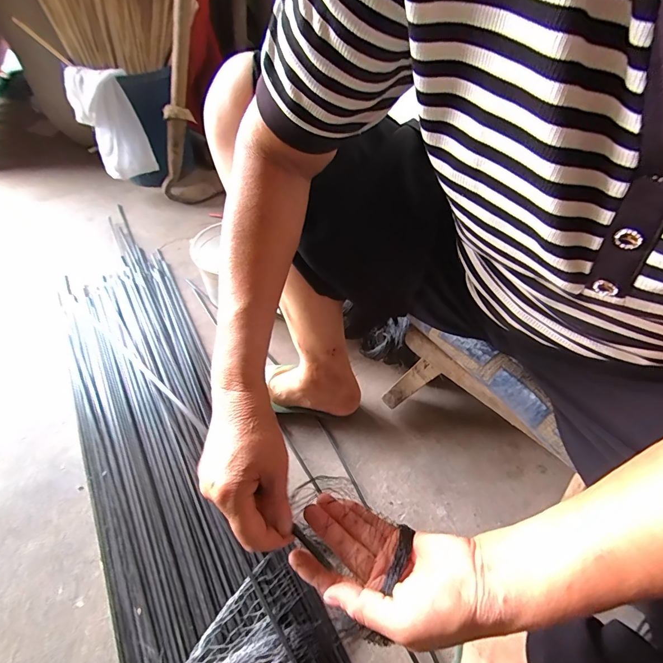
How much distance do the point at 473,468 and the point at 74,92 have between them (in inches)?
42.39

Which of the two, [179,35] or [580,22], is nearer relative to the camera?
[580,22]

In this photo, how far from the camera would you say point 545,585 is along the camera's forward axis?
226 millimetres

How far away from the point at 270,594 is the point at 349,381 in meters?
0.279

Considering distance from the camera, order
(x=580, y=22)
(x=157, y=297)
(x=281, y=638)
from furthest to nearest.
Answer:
1. (x=157, y=297)
2. (x=281, y=638)
3. (x=580, y=22)

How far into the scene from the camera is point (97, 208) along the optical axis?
0.920 metres

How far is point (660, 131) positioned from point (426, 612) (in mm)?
288

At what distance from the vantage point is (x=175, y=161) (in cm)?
86.9

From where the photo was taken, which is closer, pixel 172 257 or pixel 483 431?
pixel 483 431

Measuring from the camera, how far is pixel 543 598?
8.85 inches

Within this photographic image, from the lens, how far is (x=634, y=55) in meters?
0.146

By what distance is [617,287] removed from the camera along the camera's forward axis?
0.656 ft

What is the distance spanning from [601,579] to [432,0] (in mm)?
325

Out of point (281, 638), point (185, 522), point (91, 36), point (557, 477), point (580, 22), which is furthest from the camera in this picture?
point (91, 36)

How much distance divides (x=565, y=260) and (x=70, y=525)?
0.632 meters

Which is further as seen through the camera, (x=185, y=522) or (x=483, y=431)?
(x=483, y=431)

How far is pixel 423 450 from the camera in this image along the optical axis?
0.564 m

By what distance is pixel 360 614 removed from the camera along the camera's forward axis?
250 millimetres

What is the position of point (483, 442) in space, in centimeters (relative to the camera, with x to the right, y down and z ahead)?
(23.9, 17.5, 57.2)

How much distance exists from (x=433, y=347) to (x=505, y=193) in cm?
27.9

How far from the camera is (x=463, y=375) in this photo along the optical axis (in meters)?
0.456

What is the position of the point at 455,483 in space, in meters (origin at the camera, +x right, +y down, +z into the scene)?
(0.184, 0.226, 0.537)

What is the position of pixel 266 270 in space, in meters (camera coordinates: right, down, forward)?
(-0.055, -0.052, 0.309)
